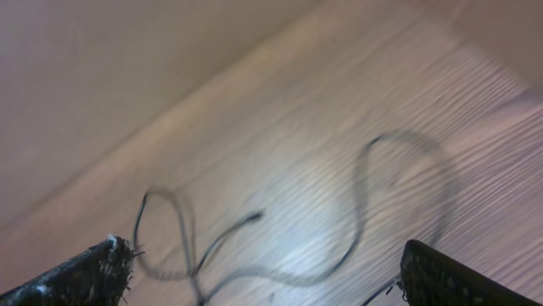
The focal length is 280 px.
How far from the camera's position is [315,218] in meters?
0.438

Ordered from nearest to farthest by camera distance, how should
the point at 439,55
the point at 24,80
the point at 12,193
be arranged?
the point at 24,80 < the point at 439,55 < the point at 12,193

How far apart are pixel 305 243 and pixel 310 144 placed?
0.541 feet

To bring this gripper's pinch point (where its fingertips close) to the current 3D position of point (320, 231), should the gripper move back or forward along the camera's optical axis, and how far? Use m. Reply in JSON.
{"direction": "forward", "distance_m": 0.335}

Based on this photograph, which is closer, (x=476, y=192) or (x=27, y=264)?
(x=476, y=192)

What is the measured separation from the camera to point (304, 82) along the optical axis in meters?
0.522

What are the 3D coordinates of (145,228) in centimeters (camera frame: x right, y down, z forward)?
(-22.6, 14.0, 50.2)

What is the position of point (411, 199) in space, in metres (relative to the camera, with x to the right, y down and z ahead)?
(0.216, 0.072, 0.414)

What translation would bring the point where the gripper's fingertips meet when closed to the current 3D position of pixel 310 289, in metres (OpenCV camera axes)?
(0.063, 0.170, 0.312)

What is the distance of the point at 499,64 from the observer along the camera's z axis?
0.443m

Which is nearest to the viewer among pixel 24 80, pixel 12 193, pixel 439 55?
pixel 24 80

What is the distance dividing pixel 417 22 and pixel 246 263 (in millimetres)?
527

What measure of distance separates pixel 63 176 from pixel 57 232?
0.368 feet

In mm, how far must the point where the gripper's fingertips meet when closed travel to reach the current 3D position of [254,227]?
374

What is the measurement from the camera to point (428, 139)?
436 millimetres

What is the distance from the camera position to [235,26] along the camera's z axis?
1.677 ft

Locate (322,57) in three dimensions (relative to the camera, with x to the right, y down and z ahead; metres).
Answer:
(0.104, -0.182, 0.531)

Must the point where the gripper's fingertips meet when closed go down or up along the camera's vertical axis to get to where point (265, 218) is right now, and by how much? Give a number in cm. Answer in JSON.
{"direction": "down", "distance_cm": 7.5}

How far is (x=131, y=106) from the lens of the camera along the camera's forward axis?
0.523 meters

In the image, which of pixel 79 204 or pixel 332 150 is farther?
pixel 79 204

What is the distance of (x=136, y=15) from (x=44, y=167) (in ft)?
1.143

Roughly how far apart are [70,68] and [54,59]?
22 millimetres

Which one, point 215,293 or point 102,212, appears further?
point 102,212

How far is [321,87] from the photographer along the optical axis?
51.1 centimetres

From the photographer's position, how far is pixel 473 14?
0.432 m

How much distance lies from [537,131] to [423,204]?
0.199 metres

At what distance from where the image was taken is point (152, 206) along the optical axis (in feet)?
1.685
